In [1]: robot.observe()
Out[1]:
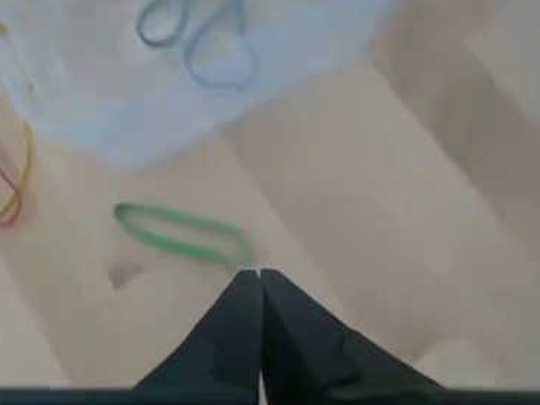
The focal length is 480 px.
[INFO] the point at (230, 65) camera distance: 0.28 meters
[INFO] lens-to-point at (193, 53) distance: 0.28 meters
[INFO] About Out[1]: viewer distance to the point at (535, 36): 0.28 meters
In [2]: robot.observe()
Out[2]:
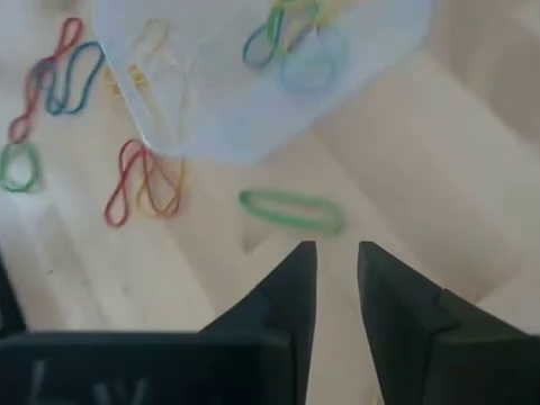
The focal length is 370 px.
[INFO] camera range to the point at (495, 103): 0.21 meters
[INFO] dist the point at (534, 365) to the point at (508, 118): 0.22 meters
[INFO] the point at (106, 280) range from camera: 0.33 meters
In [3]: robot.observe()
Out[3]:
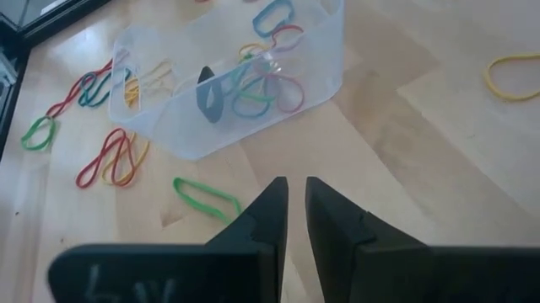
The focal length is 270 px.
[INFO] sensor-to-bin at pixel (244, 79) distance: 0.20 meters
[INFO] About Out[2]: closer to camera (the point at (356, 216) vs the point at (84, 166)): the point at (356, 216)
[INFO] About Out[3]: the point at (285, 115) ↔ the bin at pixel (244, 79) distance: 0.07 meters
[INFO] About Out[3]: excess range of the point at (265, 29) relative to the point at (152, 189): 0.07 meters
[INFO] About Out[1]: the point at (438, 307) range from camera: 0.25 meters
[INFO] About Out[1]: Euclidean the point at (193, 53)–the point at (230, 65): 0.02 meters
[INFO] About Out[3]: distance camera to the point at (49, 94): 0.44 meters
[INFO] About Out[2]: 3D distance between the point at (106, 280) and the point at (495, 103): 0.33 meters
